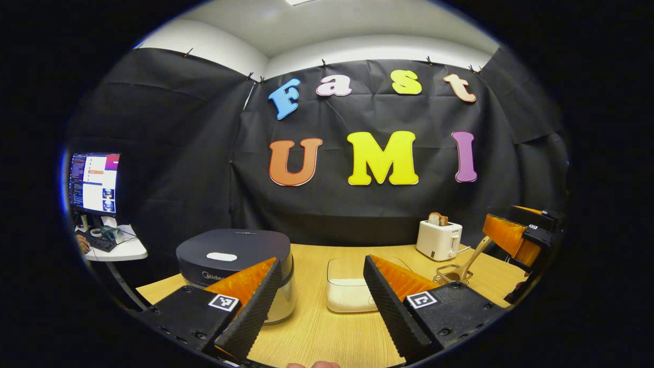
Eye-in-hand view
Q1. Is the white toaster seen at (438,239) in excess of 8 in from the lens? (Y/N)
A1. Y

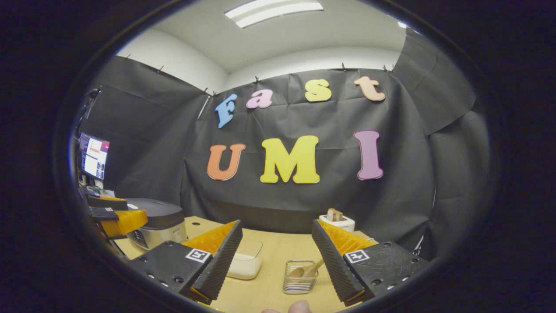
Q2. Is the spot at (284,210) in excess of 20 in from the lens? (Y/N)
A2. Y

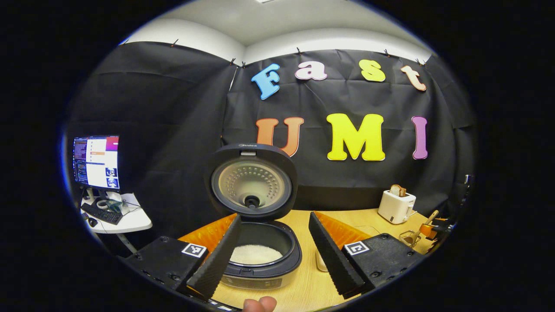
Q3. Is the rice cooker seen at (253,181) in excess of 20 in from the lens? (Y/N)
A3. N

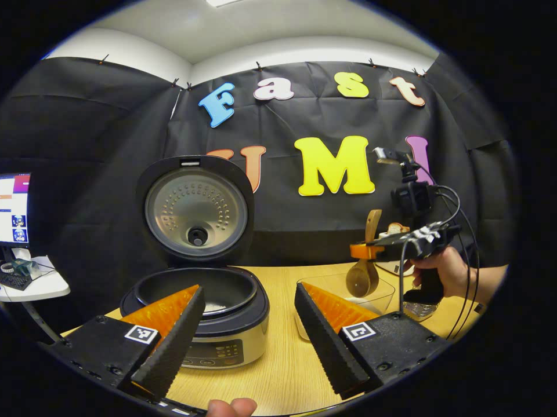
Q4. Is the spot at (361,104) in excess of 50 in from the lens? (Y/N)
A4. N

